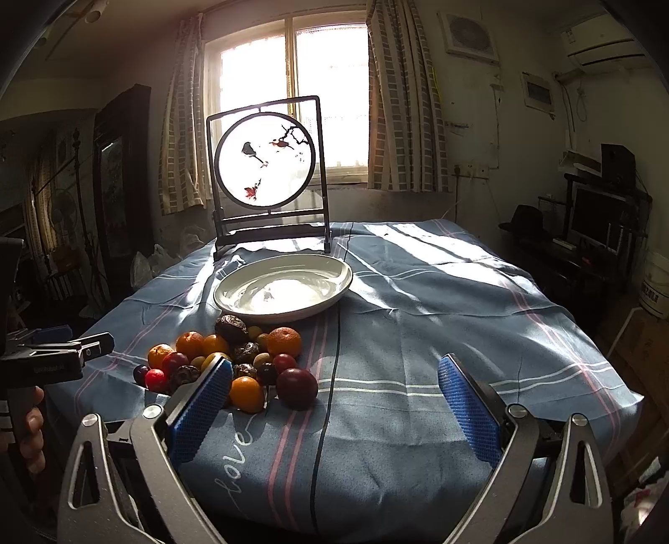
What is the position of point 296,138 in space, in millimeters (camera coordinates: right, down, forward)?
(-115, -428, 659)

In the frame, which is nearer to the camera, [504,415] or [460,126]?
[504,415]

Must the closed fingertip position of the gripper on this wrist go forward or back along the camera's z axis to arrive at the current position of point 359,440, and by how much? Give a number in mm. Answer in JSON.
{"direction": "forward", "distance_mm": 61}

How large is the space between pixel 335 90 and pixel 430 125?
0.59m

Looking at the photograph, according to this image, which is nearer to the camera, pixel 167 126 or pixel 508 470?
pixel 508 470

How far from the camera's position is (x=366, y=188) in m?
1.33

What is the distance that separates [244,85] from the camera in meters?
1.19

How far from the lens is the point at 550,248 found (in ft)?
2.79

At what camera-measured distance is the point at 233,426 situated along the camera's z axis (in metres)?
0.20

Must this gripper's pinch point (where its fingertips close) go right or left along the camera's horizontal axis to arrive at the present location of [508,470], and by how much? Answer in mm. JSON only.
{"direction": "right", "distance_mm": 42}

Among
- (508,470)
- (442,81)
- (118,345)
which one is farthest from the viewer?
(442,81)

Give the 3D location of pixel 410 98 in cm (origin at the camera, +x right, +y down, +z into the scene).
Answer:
(36.7, -91.7, 98.6)

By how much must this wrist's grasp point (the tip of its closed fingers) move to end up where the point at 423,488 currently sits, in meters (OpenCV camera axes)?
(0.064, 0.116, 0.011)

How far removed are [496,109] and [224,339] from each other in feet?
5.63

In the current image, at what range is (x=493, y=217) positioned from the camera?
1283mm

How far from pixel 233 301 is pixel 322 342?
210mm

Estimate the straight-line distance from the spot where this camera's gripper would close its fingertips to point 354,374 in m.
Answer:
0.16

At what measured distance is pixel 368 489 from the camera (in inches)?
5.82

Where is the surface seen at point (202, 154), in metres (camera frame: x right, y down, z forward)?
(-0.807, -0.788, 1.262)

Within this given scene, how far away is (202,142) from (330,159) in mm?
807

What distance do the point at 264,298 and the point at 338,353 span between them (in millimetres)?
204

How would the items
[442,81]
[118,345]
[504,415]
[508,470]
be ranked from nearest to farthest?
[508,470] → [504,415] → [118,345] → [442,81]

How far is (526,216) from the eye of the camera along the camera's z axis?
1050 millimetres

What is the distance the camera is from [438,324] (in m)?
0.35

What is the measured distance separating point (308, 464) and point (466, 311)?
324mm

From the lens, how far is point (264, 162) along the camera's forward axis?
677mm

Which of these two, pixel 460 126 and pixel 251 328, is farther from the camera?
pixel 460 126
